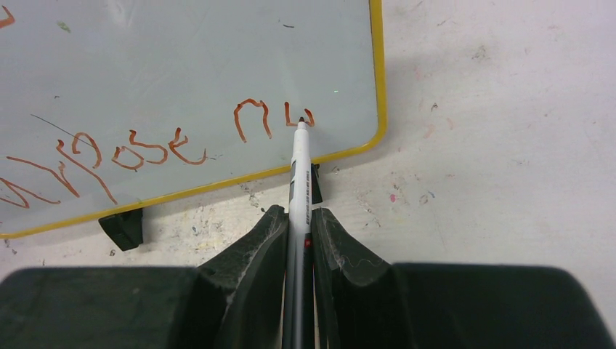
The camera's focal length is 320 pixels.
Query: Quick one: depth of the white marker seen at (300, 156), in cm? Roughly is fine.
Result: 16 centimeters
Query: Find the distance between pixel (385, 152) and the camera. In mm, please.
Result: 223 millimeters
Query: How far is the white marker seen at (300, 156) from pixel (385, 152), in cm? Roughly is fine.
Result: 9 centimeters
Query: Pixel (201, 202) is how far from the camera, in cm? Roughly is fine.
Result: 24 centimeters
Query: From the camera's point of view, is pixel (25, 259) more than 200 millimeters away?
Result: yep
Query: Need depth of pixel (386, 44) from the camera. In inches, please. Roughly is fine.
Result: 10 inches
